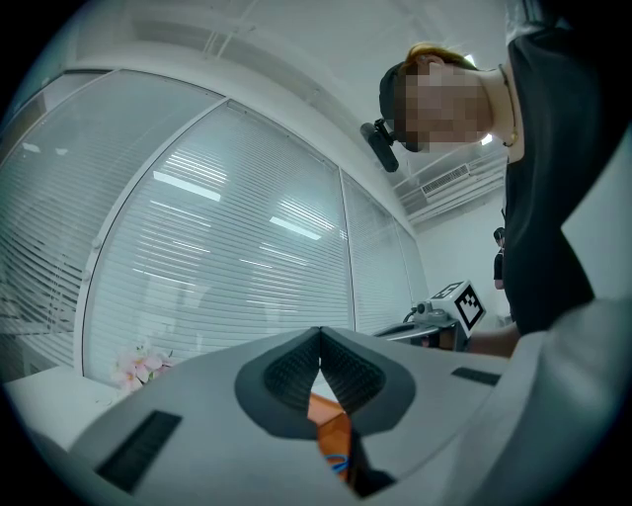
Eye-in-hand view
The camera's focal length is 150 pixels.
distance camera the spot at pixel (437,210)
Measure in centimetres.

About 188.1 centimetres.

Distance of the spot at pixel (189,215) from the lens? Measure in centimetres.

About 40.8 centimetres.

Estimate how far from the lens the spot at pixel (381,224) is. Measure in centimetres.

About 136.9 centimetres.

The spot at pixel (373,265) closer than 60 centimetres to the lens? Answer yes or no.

No.

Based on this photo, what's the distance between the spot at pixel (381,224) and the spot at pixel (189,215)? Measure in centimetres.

About 144.2 centimetres.

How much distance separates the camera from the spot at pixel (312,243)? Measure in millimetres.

About 724 millimetres.

